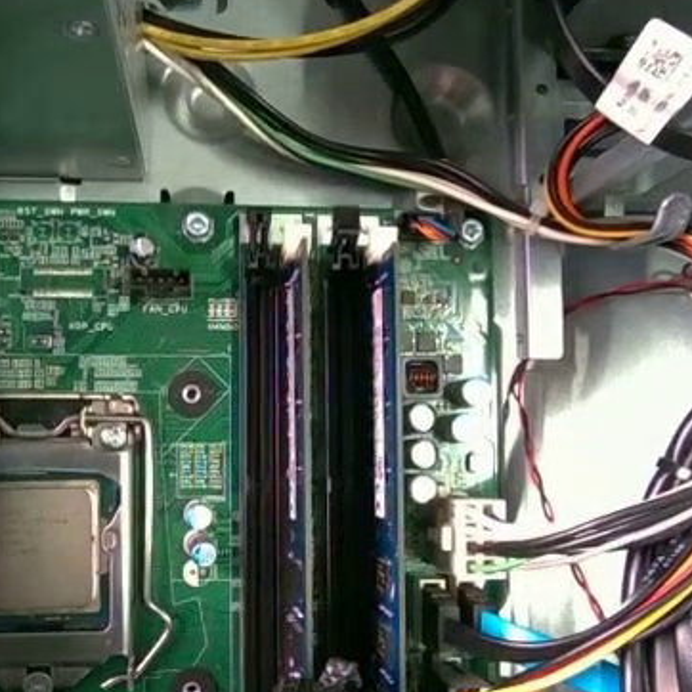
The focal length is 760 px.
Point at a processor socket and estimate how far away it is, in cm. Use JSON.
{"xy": [35, 526], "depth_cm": 18.6}
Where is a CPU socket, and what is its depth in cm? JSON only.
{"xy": [44, 490], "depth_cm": 18.6}
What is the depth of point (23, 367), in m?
0.19
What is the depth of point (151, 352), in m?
0.20
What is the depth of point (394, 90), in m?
0.21
